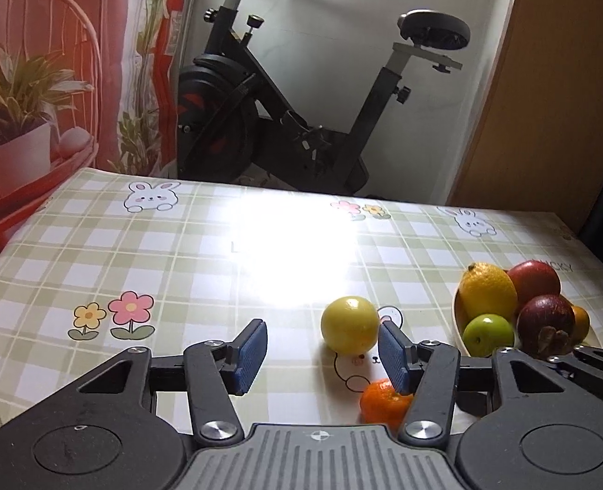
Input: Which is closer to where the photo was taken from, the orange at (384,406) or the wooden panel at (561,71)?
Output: The orange
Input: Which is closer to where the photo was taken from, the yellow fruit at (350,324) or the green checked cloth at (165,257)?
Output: The yellow fruit
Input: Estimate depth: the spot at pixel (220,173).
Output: 123.3 cm
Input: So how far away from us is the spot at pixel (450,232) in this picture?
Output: 44.7 cm
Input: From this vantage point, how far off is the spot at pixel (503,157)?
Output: 58.8 cm
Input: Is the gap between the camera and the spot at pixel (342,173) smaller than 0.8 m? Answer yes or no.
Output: No
